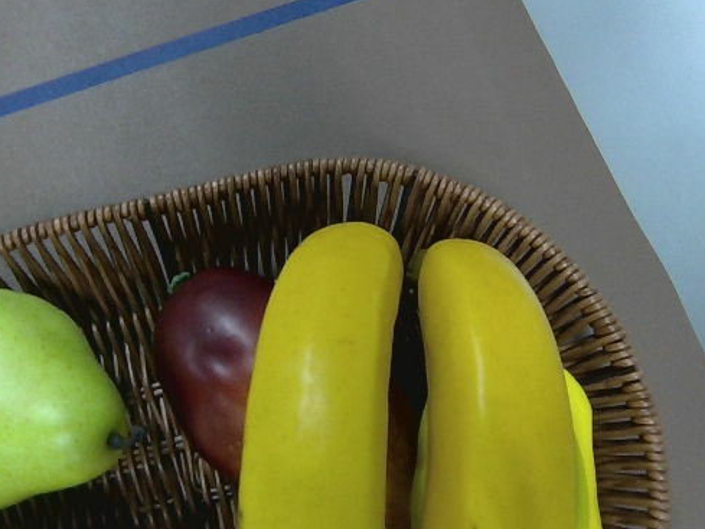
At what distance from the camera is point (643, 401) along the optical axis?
24.8cm

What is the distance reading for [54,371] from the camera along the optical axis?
8.24 inches

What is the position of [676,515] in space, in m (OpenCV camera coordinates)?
(0.134, 0.103, 0.280)

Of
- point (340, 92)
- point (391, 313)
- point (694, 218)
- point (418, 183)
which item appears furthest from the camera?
point (694, 218)

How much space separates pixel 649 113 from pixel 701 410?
0.994m

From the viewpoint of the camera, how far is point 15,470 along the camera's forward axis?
0.663 feet

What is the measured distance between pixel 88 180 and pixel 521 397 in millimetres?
214

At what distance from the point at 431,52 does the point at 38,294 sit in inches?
8.23

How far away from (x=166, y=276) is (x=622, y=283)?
0.199 metres

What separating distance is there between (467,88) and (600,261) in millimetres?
101

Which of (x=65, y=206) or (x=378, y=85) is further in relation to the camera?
(x=378, y=85)

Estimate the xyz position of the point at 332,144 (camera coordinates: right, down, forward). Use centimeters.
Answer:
(-0.9, -5.6, 30.8)

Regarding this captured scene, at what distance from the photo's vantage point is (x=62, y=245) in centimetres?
25.3

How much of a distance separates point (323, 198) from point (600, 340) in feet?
0.393

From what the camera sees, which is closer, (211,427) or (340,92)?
(211,427)

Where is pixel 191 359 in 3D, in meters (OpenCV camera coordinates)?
(-0.055, 0.032, 0.225)

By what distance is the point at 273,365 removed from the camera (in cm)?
18.1

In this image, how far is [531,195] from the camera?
309 mm

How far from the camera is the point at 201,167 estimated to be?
302mm

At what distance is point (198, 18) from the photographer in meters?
0.319

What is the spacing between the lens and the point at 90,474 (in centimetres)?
21.2

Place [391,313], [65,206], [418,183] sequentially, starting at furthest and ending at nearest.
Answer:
[65,206], [418,183], [391,313]

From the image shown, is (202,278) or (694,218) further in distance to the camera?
(694,218)
